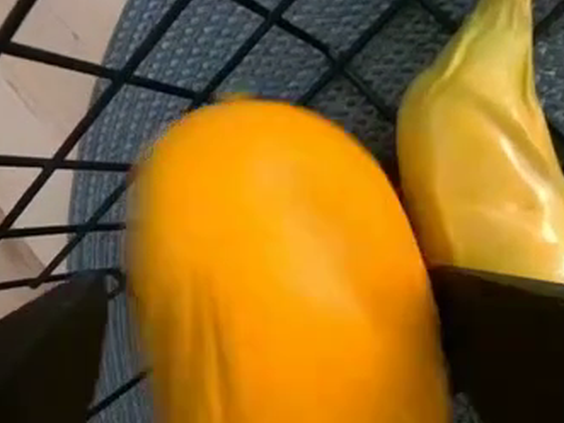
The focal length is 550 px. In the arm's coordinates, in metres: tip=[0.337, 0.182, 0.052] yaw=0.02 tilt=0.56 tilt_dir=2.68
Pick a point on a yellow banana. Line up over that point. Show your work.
Yellow banana: pixel (506, 161)
Where the gripper would land: (271, 287)
Offset right in the image ≈ 0.040 m
Offset up in the image ≈ 0.026 m
Image right, in the arm's axes = (cos(yaw), sin(yaw)) = (cos(0.02), sin(0.02)) = (1.000, 0.020)
Image up, in the arm's axes = (-sin(yaw), cos(yaw)) = (-0.020, 1.000)
Move = offset right · image right + offset up · image up = 0.040 · (1.000, 0.020) + 0.026 · (-0.020, 1.000) = (0.039, 0.027) m
New position = tip + move = (0.337, 0.182) + (0.039, 0.027) = (0.376, 0.209) m
Length of the move = √(0.039² + 0.027²) = 0.047 m
Already lined up (within 0.02 m)? 0.047 ≥ 0.02, so no
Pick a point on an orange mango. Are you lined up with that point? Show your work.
Orange mango: pixel (259, 212)
Where the gripper would land: (271, 287)
Offset right in the image ≈ 0.005 m (as if seen from straight overhead; perspective puts the point's pixel left of the landing spot)
Offset up in the image ≈ 0.018 m
Image right, in the arm's axes = (cos(yaw), sin(yaw)) = (cos(0.02), sin(0.02)) = (1.000, 0.020)
Image up, in the arm's axes = (-sin(yaw), cos(yaw)) = (-0.020, 1.000)
Move = offset right · image right + offset up · image up = 0.005 · (1.000, 0.020) + 0.018 · (-0.020, 1.000) = (0.005, 0.018) m
New position = tip + move = (0.337, 0.182) + (0.005, 0.018) = (0.342, 0.200) m
Length of the move = √(0.005² + 0.018²) = 0.019 m
Lined up (within 0.02 m)? 0.019 < 0.02, so yes
